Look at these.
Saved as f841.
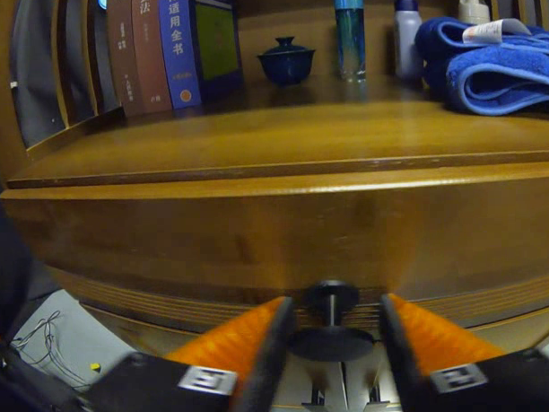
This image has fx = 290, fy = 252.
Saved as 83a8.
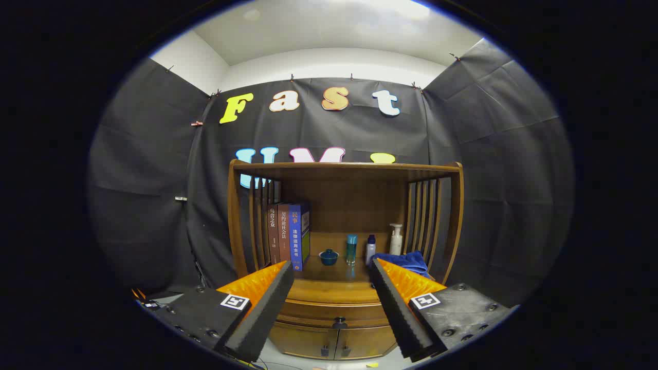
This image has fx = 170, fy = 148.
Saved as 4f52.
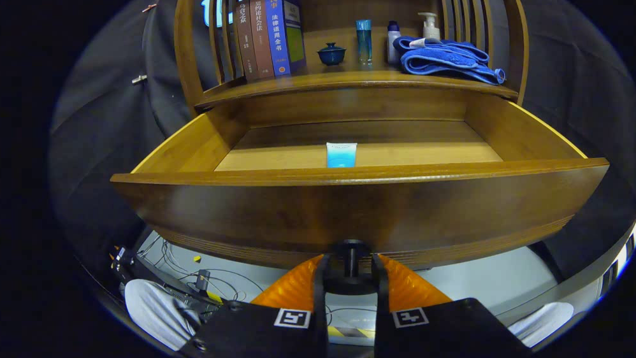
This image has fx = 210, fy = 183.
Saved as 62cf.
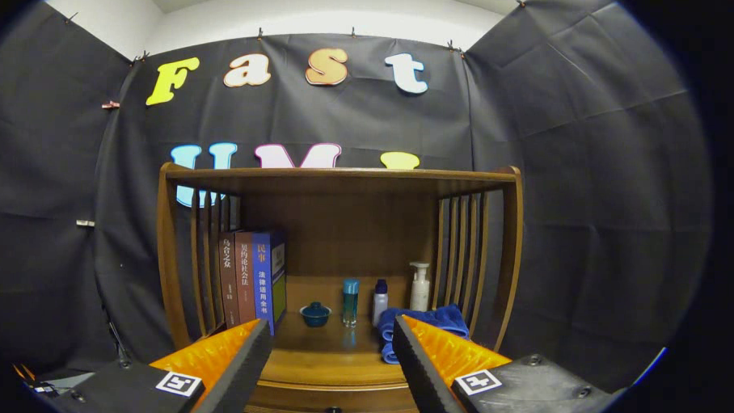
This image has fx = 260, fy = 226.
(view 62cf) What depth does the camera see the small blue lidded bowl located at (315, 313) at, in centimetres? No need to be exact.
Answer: 56 cm.
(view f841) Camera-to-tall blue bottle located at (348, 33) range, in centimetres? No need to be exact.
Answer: 29 cm.
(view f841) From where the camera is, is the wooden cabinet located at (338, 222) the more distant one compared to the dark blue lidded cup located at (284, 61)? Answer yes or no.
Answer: No.
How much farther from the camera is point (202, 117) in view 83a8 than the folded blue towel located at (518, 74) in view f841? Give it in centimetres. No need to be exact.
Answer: 89 cm.
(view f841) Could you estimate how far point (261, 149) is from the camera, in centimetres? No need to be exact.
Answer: 13 cm.
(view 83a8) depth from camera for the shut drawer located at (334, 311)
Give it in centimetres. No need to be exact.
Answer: 32 cm.
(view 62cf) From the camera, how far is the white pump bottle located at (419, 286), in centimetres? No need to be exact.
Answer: 62 cm.
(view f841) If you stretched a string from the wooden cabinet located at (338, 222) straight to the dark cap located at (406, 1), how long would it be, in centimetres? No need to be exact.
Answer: 33 cm.
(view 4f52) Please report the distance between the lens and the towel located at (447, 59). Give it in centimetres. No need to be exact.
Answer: 22 cm.
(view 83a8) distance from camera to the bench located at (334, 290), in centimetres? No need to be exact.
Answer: 40 cm.
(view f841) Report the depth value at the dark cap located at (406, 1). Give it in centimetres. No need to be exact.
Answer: 24 cm.
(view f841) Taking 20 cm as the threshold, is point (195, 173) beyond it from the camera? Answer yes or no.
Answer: No.
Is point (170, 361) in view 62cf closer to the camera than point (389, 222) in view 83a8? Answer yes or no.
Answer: Yes.
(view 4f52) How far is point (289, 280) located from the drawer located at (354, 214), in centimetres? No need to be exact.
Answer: 6 cm.
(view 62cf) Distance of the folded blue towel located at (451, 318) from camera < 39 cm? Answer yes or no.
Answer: No.
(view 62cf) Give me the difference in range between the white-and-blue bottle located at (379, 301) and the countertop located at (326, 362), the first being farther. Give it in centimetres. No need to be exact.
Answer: 18 cm.
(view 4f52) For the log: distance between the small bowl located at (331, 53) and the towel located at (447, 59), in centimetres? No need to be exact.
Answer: 28 cm.
